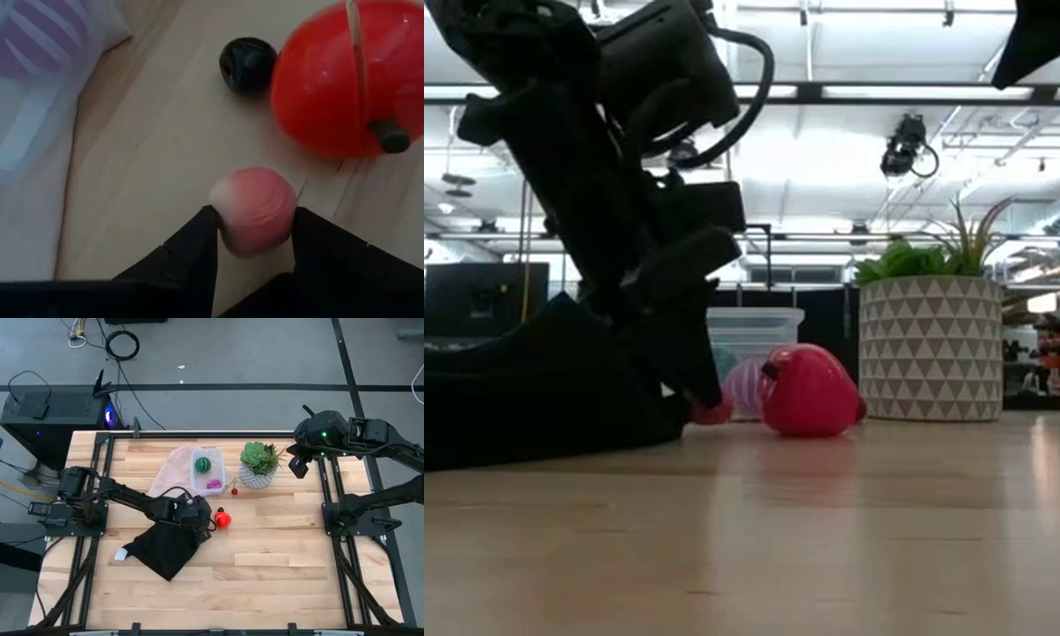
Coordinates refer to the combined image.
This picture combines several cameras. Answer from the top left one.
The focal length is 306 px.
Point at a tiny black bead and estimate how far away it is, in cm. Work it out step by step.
Location: (247, 63)
Edges: (238, 93), (253, 37)
Size in the image = sqrt((253 - 238)^2 + (93 - 37)^2) = 58 px
True size ≈ 2.3 cm
Distance from the camera = focal length * true size / size in the image = 306 * 2.3 / 58 = 12.1 cm
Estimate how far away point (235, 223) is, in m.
0.10
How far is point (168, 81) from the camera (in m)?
0.14
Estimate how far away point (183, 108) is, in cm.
14.2
